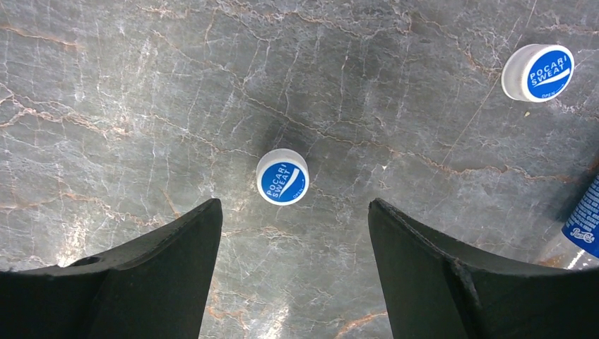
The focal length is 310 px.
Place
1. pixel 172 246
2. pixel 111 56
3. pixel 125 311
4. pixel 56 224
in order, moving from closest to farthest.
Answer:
pixel 125 311, pixel 172 246, pixel 111 56, pixel 56 224

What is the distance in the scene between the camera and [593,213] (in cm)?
18.7

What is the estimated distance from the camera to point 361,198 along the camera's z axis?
195mm

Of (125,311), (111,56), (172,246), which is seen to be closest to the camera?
(125,311)

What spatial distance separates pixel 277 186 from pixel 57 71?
0.406 feet

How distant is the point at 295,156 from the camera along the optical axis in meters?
0.173

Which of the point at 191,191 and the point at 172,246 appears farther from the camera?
the point at 191,191

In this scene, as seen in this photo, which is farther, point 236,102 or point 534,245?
point 534,245

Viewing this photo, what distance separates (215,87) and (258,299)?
5.90 inches

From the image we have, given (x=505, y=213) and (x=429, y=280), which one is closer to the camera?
(x=429, y=280)

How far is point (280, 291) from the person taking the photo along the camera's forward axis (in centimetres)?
21.8

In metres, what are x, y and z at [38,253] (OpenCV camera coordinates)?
(-0.161, 0.051, 0.187)

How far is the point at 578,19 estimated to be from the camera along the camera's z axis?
0.166 m

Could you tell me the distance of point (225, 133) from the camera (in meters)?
0.170

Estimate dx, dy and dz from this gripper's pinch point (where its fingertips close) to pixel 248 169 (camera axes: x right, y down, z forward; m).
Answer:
(-0.028, -0.017, 0.030)

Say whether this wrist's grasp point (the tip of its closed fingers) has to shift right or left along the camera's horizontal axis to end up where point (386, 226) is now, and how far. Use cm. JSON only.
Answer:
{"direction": "right", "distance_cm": 3.6}

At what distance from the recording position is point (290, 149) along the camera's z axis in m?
0.178

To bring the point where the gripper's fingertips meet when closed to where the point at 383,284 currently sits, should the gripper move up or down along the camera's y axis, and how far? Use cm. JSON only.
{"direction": "down", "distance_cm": 3.0}

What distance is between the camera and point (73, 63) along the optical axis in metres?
0.149

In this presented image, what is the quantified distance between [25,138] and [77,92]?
0.129 ft

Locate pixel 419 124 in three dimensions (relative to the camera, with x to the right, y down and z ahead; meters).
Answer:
(0.072, -0.027, 0.180)

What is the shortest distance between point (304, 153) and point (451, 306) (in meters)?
0.121

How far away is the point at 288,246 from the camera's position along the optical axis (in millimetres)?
204

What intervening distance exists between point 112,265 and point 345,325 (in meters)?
0.209

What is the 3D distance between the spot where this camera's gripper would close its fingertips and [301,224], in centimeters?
5.2

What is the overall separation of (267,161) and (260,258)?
0.074 m

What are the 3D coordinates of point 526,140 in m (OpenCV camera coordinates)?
(0.145, -0.019, 0.191)
